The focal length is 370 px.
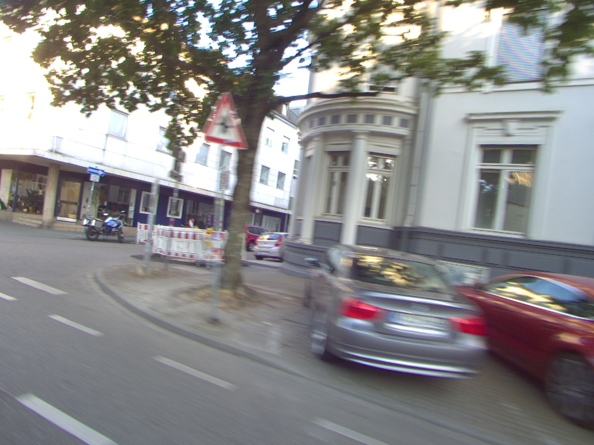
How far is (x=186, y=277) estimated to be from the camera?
8.89 metres

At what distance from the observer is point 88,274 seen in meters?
8.03

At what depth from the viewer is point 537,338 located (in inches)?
178

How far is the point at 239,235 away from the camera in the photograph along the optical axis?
7.05 metres

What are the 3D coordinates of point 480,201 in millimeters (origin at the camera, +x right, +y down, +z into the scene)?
(5675, -621, 11673)

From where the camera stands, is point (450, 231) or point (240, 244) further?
point (450, 231)

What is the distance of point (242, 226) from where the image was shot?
708cm

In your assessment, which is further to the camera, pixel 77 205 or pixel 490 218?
pixel 77 205

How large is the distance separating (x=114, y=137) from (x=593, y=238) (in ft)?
68.8

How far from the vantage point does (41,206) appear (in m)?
20.5

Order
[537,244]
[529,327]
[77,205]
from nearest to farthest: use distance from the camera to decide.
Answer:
[529,327] < [537,244] < [77,205]

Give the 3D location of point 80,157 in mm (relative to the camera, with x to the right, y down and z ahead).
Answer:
(-11197, -3266, 18512)

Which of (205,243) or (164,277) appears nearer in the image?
(164,277)

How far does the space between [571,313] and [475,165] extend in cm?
560

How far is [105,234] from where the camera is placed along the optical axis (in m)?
16.9

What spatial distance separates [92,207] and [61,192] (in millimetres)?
1768

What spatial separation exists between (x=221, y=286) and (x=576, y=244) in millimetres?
8097

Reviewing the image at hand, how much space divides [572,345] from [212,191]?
24723 mm

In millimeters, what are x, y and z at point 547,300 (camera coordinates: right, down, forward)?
(3354, 1010, 5073)

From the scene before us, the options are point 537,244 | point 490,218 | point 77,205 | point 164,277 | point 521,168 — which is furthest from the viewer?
point 77,205

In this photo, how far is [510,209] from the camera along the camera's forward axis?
12.5 meters

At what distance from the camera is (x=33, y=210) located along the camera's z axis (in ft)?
66.1

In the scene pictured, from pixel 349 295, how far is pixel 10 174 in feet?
76.6
